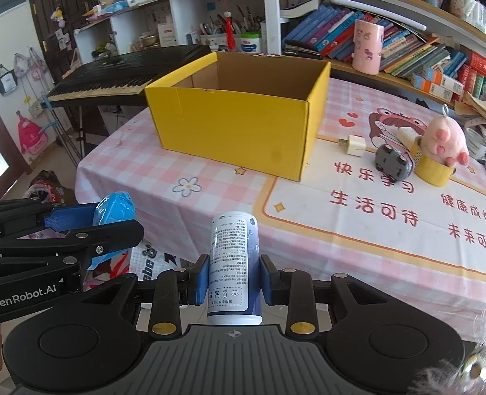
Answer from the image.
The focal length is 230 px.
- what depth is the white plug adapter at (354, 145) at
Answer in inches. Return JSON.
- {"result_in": 13.1}
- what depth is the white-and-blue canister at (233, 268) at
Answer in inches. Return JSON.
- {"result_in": 4.7}
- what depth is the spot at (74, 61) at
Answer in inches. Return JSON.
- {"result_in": 49.9}
